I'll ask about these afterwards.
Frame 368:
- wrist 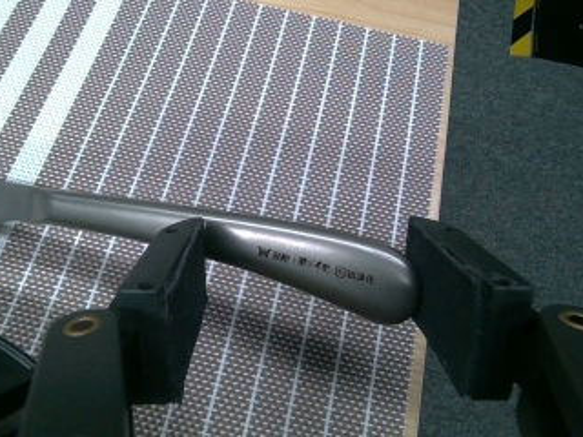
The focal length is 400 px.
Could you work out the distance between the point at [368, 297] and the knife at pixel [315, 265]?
1.3 cm.
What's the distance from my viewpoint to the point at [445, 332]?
7.9 cm.
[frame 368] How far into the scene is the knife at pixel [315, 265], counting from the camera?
9.0 cm.
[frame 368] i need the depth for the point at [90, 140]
15.5 cm.
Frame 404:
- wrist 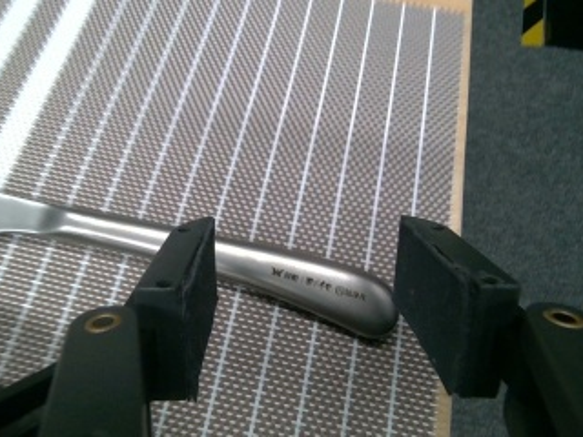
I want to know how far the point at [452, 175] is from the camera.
14.2 cm.
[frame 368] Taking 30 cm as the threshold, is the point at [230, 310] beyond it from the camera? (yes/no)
No.
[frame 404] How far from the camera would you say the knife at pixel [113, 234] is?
12.7 cm.
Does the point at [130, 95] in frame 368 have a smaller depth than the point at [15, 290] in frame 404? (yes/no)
No.
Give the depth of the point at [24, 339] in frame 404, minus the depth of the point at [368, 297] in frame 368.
2.8 cm.
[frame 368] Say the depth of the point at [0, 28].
16.9 cm.
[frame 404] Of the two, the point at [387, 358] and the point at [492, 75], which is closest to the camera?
The point at [387, 358].
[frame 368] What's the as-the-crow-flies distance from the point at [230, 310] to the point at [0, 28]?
16.3 cm.
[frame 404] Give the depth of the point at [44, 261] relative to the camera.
12.4 cm.
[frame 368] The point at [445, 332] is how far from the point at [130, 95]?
15.0 cm.
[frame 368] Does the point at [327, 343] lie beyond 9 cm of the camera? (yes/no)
Yes.
